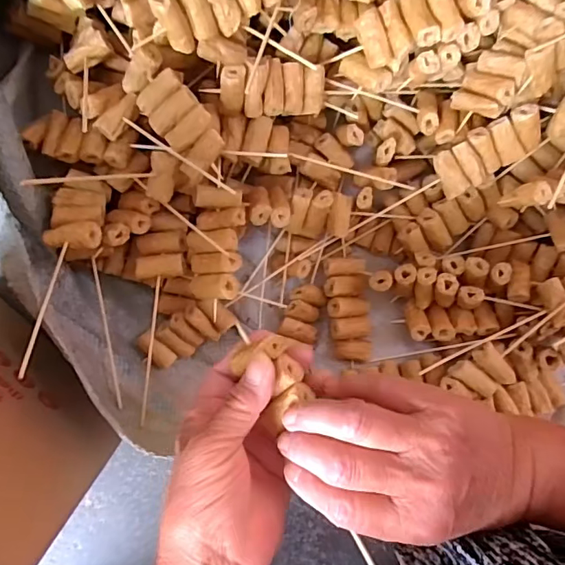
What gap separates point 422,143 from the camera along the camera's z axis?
47.1 centimetres

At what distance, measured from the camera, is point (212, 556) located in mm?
248

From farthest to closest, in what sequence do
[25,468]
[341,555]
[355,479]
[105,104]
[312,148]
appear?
[341,555], [312,148], [105,104], [25,468], [355,479]

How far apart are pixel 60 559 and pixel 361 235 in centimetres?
43.4

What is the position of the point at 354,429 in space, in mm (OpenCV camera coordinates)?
(36, 73, 243)

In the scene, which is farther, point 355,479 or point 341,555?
point 341,555

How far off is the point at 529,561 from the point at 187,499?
6.59 inches

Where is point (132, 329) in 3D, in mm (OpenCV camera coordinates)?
(-143, 45, 463)

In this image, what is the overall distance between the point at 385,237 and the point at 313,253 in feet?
0.239

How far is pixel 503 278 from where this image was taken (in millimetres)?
420

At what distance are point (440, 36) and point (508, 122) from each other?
0.313ft

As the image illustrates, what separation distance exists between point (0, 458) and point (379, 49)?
36.6 cm

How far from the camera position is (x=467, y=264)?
1.409ft

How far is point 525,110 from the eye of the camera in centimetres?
38.9

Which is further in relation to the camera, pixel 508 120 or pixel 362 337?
pixel 362 337

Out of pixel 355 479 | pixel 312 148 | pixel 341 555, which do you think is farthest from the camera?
pixel 341 555

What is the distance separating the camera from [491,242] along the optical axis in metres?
0.460

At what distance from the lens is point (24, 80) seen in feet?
1.366

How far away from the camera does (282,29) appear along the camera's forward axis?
1.316ft

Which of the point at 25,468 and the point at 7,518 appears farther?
the point at 25,468

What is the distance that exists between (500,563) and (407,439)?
7.0cm

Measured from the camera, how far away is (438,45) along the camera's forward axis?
365 millimetres

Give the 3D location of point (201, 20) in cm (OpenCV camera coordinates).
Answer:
(-5.6, -18.1, 33.5)
